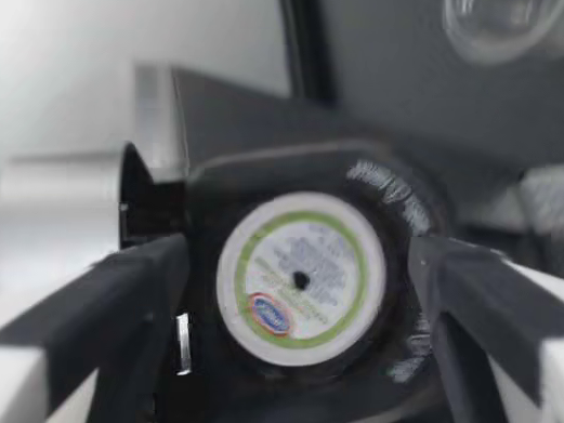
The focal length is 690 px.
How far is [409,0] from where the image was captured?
52.9cm

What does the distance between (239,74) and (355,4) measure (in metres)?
0.148

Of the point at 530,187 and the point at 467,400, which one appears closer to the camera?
the point at 467,400

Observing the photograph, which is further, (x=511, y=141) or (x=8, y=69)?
(x=8, y=69)

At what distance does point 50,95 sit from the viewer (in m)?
0.694

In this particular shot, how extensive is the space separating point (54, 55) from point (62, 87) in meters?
0.036

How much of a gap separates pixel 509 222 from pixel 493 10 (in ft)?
0.447

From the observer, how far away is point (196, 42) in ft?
2.287

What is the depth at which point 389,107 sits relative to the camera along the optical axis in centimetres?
54.4

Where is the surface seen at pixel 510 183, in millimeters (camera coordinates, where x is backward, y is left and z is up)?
(-410, -136, 17)

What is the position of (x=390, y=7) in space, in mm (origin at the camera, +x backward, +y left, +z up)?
(-545, -86, 162)

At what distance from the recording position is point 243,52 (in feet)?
2.239

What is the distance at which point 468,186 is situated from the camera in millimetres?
383

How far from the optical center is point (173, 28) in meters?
0.704

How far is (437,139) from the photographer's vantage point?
0.501m

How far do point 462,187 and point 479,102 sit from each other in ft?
0.383

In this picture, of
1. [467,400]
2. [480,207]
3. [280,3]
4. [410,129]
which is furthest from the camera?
[280,3]

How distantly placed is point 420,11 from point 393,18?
30 mm

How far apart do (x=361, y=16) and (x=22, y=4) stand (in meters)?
0.367

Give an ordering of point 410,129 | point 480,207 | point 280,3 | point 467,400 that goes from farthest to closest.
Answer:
point 280,3
point 410,129
point 480,207
point 467,400

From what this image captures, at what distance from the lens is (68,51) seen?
0.705m

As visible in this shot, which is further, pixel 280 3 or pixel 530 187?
pixel 280 3

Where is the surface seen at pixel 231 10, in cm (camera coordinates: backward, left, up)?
(-69.7, 5.1, 20.3)
